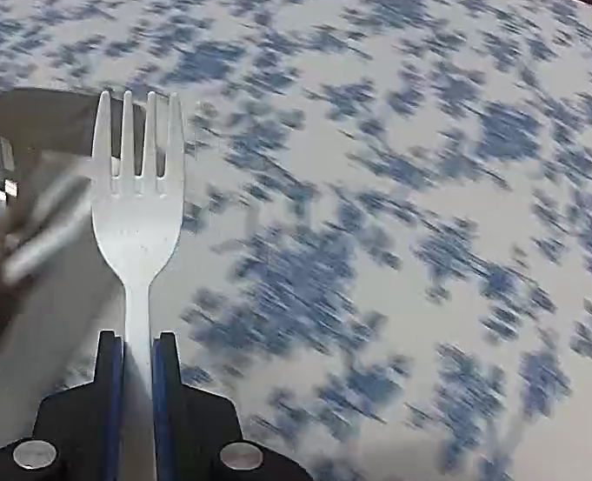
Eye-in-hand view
The image puts the white fork @ (137, 190) at a depth of 0.146 m.
The table @ (444, 172) has a depth from the camera of 0.325 m.
From where the picture was taken, the tray @ (1, 355) is about 0.179 m away.
Pixel (404, 92) has a depth from the camera of 0.374 m.
Along the camera's viewing axis, pixel (566, 157) is 0.340 m out.
Between pixel (190, 339) and pixel (382, 203), the object deeper in the scene is pixel (382, 203).
